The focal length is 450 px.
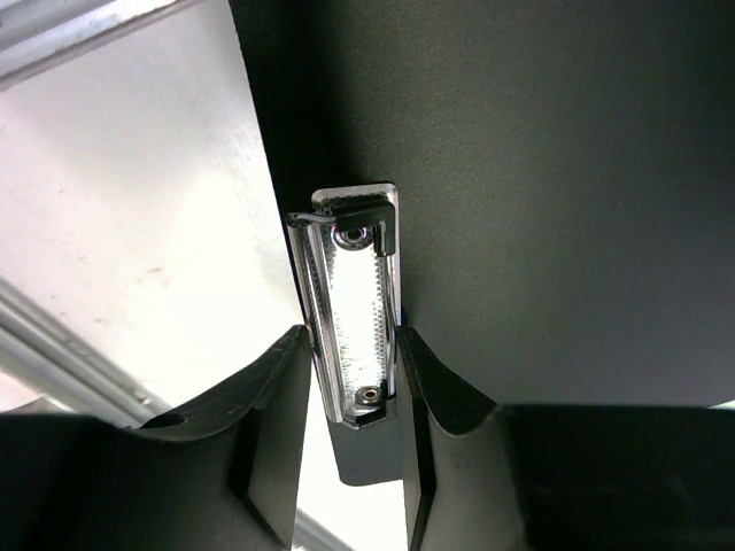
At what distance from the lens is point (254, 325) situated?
266mm

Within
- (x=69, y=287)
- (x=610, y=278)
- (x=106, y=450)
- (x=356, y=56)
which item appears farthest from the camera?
(x=69, y=287)

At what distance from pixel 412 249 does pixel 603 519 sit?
0.354 feet

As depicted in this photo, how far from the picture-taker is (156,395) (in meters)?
0.290

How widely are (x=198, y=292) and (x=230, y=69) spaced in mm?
118

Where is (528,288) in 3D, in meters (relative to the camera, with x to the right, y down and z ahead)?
(0.053, 0.002, 0.150)

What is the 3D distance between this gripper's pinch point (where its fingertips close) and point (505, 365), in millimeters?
65

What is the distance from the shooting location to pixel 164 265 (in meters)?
0.227

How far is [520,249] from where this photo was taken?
0.139 m

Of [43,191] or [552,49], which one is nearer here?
[552,49]

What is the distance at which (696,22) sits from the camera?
104 millimetres

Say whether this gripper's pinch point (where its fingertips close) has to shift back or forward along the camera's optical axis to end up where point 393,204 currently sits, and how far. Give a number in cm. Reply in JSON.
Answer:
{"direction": "back", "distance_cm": 2.8}

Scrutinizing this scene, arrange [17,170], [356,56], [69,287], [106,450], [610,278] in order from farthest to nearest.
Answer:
[69,287], [17,170], [610,278], [356,56], [106,450]

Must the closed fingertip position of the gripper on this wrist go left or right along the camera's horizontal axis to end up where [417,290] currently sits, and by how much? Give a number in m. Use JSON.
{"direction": "right", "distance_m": 0.021}

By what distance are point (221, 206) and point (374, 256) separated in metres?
0.111

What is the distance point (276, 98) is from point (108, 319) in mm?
196

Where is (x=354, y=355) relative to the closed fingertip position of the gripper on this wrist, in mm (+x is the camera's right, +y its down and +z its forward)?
(0, 9, 6)

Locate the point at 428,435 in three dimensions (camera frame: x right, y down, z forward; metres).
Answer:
(0.004, 0.011, 0.033)

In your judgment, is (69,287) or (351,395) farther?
(69,287)

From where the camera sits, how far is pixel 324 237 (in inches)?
4.91

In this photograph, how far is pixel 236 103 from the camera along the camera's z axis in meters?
0.182

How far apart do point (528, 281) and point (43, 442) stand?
139 millimetres

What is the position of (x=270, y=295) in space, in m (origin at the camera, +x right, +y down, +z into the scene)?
(-0.056, 0.008, 0.253)

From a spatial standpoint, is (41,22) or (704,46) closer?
(704,46)

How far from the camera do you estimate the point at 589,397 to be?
19.5 cm

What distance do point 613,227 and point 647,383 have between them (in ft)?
0.310

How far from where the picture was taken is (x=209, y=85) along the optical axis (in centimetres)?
17.6
